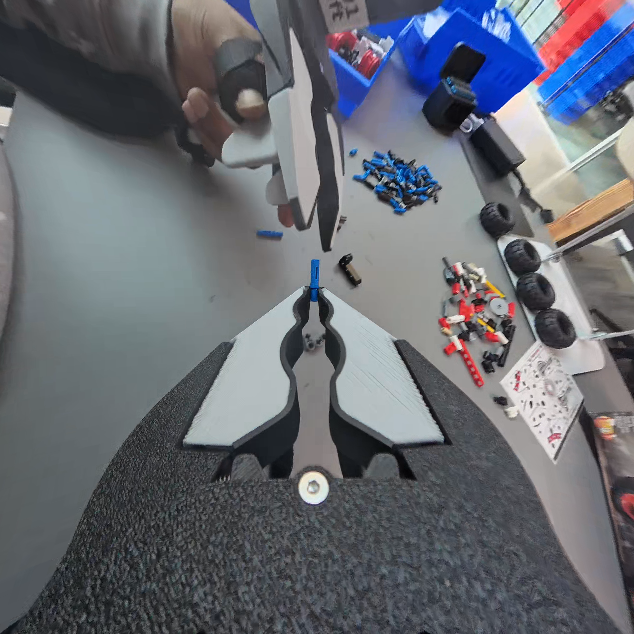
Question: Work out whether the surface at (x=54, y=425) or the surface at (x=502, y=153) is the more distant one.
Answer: The surface at (x=502, y=153).

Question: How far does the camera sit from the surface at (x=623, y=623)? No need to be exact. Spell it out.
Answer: Twenty-six centimetres.

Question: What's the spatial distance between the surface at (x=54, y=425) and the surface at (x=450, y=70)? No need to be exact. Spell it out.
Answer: Sixty-seven centimetres.

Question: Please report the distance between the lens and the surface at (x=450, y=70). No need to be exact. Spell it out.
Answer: Forty-four centimetres.

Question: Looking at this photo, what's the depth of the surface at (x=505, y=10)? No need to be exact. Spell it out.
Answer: Fifty-nine centimetres.

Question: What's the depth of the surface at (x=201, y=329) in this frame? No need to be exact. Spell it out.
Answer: Twenty centimetres.

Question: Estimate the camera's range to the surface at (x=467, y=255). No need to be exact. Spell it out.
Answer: Thirty-eight centimetres.

